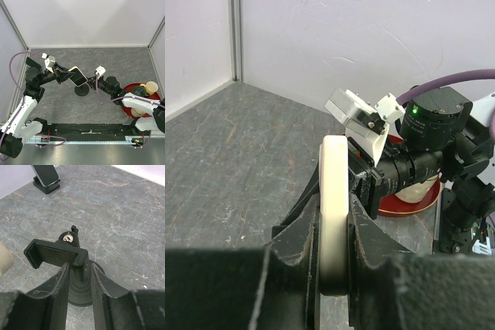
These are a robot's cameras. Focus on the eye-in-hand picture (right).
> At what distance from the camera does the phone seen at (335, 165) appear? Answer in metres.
0.122 m
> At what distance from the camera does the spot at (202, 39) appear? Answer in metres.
0.752 m
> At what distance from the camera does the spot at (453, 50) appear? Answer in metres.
0.680 m
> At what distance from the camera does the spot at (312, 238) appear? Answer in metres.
0.098 m
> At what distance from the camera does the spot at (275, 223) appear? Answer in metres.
0.532 m
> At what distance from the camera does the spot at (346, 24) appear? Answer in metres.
0.735 m
